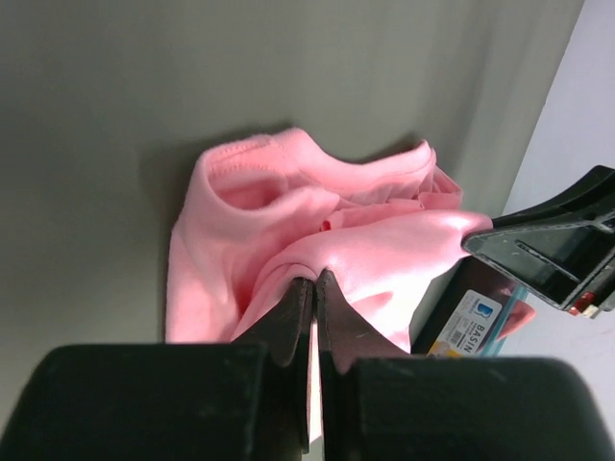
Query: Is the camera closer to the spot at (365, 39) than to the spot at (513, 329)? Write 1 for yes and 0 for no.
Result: 1
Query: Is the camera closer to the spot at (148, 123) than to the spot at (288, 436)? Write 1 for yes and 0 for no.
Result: 0
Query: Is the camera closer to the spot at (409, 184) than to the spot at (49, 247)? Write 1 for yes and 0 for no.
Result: 0
